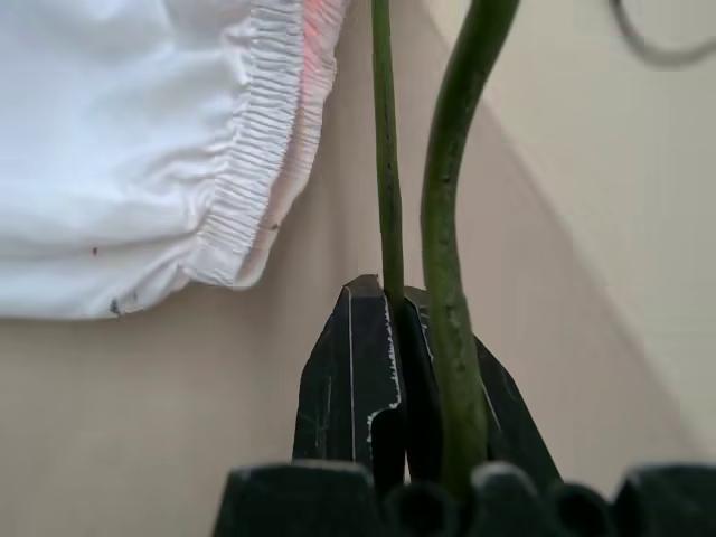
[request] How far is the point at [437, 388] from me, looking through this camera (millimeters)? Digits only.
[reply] 63
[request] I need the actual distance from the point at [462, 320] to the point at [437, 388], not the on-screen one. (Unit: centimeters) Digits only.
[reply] 1.0
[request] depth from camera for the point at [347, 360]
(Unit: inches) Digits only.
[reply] 2.5
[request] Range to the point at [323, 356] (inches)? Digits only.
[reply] 2.6
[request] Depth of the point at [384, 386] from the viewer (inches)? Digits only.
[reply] 2.4
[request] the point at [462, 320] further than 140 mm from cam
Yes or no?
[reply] no
